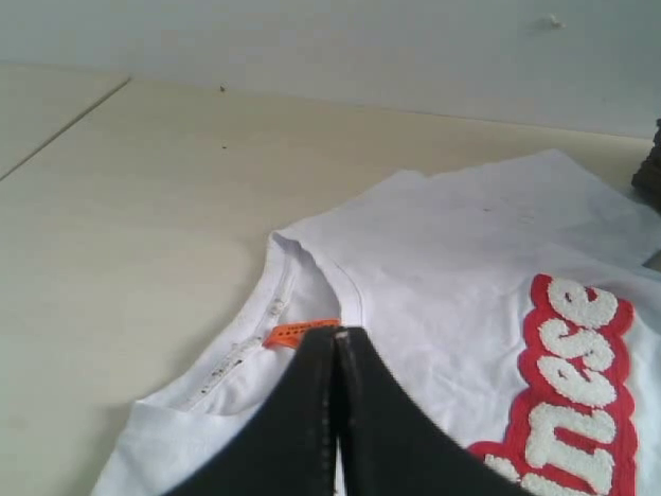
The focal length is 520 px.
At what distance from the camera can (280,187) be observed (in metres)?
0.51

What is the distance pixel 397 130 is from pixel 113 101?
0.35 m

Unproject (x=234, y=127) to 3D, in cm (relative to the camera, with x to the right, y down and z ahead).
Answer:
(-11.2, -14.1, 60.7)

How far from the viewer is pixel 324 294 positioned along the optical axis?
38.0 cm

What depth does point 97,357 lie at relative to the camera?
0.33 m

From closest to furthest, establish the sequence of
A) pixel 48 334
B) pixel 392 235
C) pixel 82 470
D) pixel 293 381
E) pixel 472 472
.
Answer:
pixel 472 472 < pixel 293 381 < pixel 82 470 < pixel 48 334 < pixel 392 235

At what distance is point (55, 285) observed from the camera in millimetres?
379

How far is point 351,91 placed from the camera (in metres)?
0.67

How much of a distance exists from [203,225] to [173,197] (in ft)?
0.18

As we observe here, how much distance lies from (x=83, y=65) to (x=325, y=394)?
742 mm

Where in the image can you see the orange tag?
[300,333]

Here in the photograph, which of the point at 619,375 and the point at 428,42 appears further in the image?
the point at 428,42

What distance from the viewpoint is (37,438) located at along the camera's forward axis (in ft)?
0.94

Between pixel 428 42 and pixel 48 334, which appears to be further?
pixel 428 42

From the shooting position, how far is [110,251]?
1.354 ft

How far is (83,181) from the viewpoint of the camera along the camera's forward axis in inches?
19.41

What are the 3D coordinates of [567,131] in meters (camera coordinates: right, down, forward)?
(0.295, -0.145, 0.651)

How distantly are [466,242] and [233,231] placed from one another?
0.20 meters
